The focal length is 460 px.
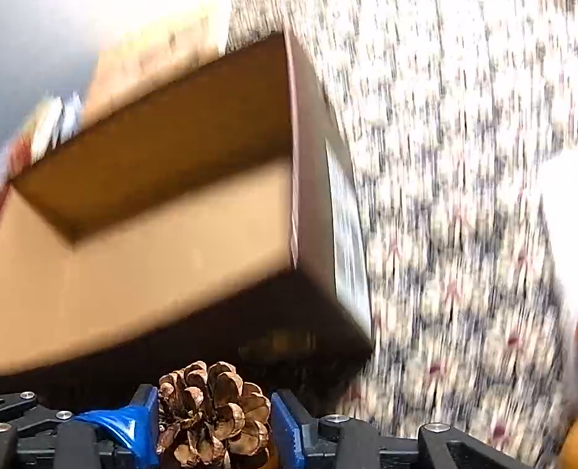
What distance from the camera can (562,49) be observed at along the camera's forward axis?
31.8 cm

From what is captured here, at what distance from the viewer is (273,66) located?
1.065 ft

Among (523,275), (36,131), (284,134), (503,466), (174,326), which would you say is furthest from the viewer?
(36,131)

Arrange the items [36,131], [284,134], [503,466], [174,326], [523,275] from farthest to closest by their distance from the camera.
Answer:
[36,131] → [284,134] → [523,275] → [174,326] → [503,466]

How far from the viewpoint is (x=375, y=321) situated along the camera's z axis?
0.282 metres

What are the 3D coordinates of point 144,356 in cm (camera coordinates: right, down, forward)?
(-8.2, 7.0, 24.9)

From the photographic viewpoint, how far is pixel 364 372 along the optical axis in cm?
26.8

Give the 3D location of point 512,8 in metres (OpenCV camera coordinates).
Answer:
(0.220, -0.219, 0.366)

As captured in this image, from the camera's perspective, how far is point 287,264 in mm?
188

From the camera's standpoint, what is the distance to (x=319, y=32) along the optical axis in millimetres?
475

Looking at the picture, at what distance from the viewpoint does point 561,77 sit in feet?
1.007

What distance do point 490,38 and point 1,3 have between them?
72.7 cm

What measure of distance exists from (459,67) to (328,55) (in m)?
0.140

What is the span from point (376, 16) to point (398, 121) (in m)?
0.166

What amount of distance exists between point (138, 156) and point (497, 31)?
1.145 feet

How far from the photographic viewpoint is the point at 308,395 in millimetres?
274

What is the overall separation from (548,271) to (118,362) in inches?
10.40

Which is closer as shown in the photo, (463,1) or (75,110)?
(463,1)

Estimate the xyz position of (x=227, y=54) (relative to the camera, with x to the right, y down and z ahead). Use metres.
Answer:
(-0.041, -0.132, 0.318)

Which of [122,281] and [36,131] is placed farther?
[36,131]

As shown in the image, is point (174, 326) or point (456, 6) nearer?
point (174, 326)

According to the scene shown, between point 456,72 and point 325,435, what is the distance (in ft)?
1.143

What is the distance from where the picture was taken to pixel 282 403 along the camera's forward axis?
116mm
